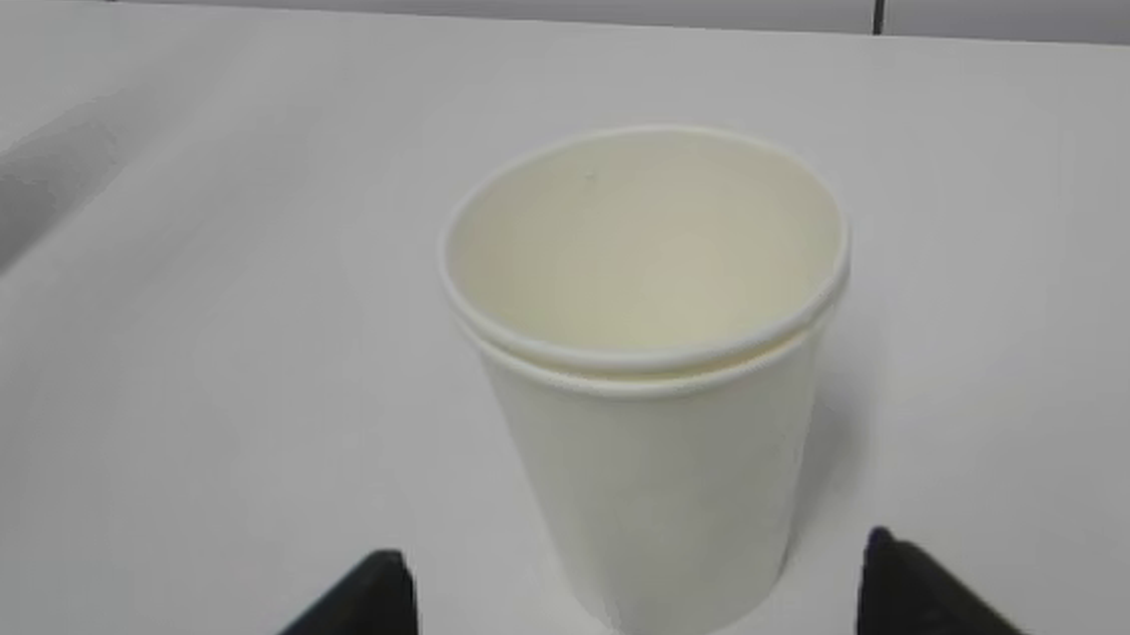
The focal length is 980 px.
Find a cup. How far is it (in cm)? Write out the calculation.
Position in the image: (648, 275)
Edge pixels: (594, 135), (778, 571)
Size in pixels = sqrt((778 - 594)^2 + (571 - 135)^2) = 473 px
Actual size ≈ 10.2 cm
Distance from the camera = focal length * actual size / size in pixels = 980 * 10.2 / 473 = 21.1 cm
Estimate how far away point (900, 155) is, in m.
0.357
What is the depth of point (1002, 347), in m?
0.278
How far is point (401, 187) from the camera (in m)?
0.366
